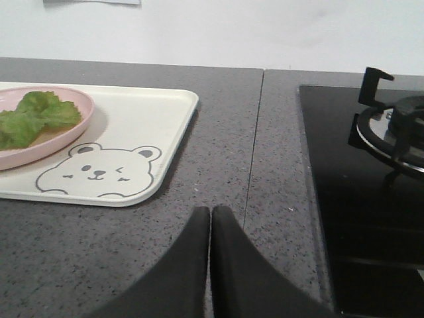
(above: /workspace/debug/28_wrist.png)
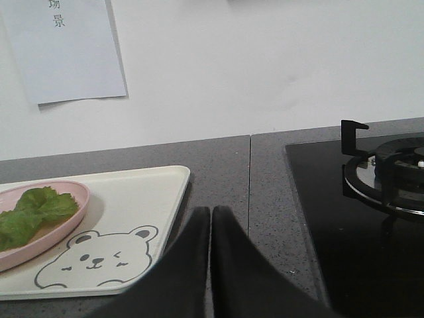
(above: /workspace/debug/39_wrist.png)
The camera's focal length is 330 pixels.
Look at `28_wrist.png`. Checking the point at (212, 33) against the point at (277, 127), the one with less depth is the point at (277, 127).
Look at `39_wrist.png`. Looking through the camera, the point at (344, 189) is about 40.1 cm away.
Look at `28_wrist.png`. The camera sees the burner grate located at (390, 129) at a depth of 38.6 cm.
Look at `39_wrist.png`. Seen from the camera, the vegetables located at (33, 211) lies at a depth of 41.2 cm.
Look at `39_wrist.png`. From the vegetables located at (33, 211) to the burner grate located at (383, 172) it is 41.5 cm.
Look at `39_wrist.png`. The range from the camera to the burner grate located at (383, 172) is 36.4 cm.
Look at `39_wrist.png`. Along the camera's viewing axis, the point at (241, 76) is 64.8 cm out.
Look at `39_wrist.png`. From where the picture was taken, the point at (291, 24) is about 60.6 cm away.
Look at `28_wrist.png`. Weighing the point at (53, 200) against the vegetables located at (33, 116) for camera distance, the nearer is the point at (53, 200).
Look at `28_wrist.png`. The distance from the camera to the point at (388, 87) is 55.1 cm.
